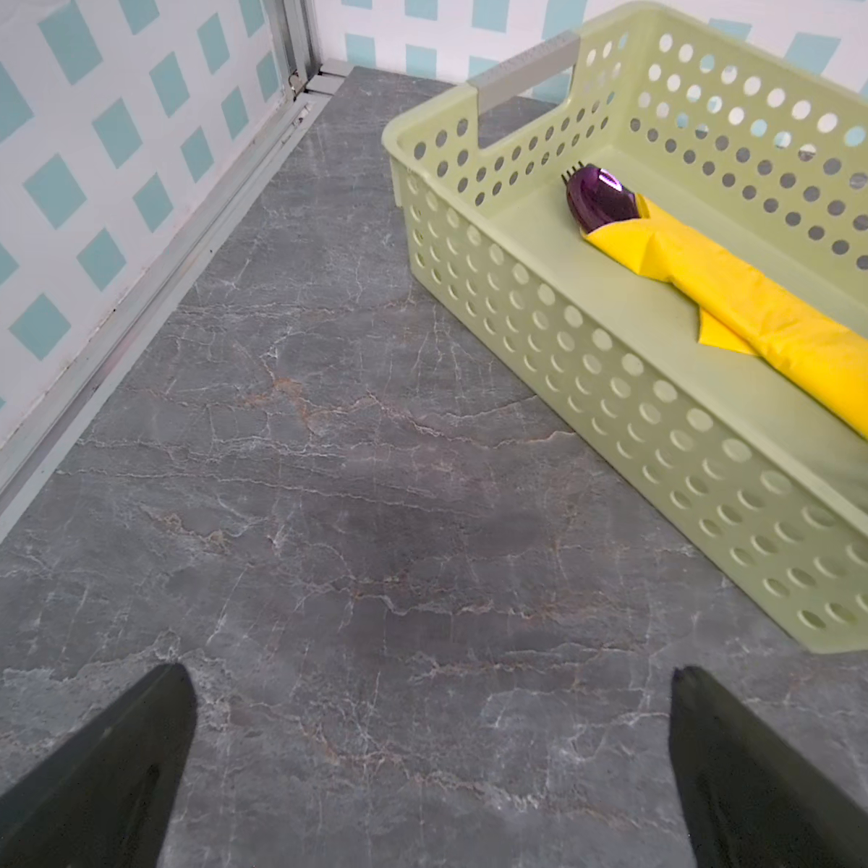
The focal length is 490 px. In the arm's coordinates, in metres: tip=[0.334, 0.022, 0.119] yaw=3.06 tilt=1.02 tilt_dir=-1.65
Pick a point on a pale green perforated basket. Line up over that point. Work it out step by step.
Pale green perforated basket: pixel (474, 301)
Spot straight below the gripper: (421, 720)
Offset right in the picture ≈ 0.027 m
Offset up in the picture ≈ 0.176 m
Picture right, in the arm's axes = (cos(yaw), sin(yaw)) = (cos(3.06), sin(3.06)) = (-0.997, 0.082)
Picture up, in the arm's axes = (-sin(yaw), cos(yaw)) = (-0.082, -0.997)
Move = offset right × picture right + offset up × picture up = 0.027 × (-0.997, 0.082) + 0.176 × (-0.082, -0.997) = (-0.041, -0.173) m
Goal = tip + move = (0.334, 0.022) + (-0.041, -0.173) = (0.293, -0.151) m
Length of the move = √((-0.041)² + (-0.173)²) = 0.178 m
Lined up before moving (within 0.02 m)? 0.178 ≥ 0.02, so no
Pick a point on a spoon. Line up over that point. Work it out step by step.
Spoon: pixel (600, 197)
Spot straight below the gripper: (421, 720)
Offset right in the picture ≈ 0.109 m
Offset up in the picture ≈ 0.259 m
Picture right, in the arm's axes = (cos(yaw), sin(yaw)) = (cos(3.06), sin(3.06)) = (-0.997, 0.082)
Picture up, in the arm's axes = (-sin(yaw), cos(yaw)) = (-0.082, -0.997)
Move = offset right × picture right + offset up × picture up = 0.109 × (-0.997, 0.082) + 0.259 × (-0.082, -0.997) = (-0.130, -0.249) m
Goal = tip + move = (0.334, 0.022) + (-0.130, -0.249) = (0.204, -0.227) m
Length of the move = √((-0.130)² + (-0.249)²) = 0.281 m
Lined up before moving (within 0.02 m)? 0.281 ≥ 0.02, so no
